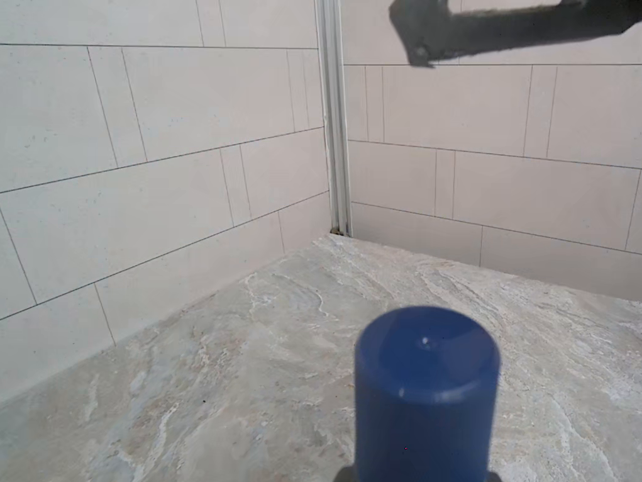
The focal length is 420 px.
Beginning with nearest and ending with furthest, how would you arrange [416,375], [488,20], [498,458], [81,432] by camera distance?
[416,375], [488,20], [498,458], [81,432]

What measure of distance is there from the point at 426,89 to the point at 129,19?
1.427ft

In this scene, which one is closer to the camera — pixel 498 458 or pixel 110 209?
pixel 498 458

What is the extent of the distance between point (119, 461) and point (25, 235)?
268mm

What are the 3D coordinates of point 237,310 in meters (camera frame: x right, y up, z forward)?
(-0.111, -0.094, 0.640)

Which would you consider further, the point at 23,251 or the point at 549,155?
the point at 549,155

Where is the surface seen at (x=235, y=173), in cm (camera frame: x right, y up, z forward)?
(-12.9, 10.1, 73.2)

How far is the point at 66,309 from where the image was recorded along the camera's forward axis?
588 millimetres

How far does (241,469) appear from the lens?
15.41 inches

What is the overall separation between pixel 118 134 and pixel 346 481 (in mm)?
595

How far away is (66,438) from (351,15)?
0.70 metres

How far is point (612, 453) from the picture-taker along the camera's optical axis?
12.99 inches

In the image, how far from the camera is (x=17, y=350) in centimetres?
55.8

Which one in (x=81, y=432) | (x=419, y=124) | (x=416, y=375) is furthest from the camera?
(x=419, y=124)

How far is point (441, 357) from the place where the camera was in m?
0.07

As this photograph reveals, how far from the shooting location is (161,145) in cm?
63.9

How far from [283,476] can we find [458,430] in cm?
35.6

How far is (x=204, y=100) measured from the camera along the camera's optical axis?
0.67 m

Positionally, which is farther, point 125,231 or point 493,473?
point 125,231

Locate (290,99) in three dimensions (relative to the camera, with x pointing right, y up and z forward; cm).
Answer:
(-4.6, 23.6, 78.6)

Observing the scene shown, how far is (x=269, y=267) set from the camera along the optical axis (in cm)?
76.4

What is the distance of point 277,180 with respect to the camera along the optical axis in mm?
800

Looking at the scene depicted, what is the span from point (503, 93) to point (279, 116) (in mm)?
387
